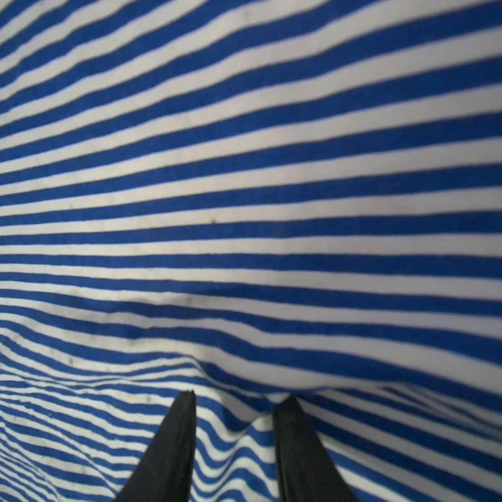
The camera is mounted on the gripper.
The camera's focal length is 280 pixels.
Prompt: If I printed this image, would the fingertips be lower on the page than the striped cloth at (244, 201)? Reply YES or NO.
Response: YES

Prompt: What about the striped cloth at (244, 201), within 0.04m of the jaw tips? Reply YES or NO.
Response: NO

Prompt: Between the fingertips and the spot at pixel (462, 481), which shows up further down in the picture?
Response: the spot at pixel (462, 481)

